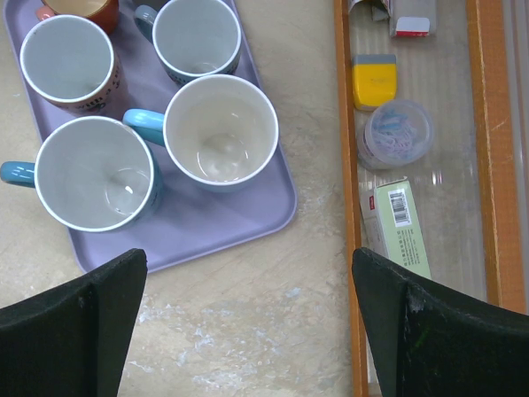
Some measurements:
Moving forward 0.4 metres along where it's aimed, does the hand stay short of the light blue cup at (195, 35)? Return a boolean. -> False
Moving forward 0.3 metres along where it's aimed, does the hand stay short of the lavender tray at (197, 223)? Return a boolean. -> False
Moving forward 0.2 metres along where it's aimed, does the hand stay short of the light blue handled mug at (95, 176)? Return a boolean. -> False
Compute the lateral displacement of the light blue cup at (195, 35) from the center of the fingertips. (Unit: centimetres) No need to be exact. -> Best guess: 5 centimetres to the left.
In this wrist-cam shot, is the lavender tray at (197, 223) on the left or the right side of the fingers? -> Left, no doubt.
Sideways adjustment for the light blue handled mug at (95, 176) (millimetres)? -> Looks like 135 millimetres to the left.
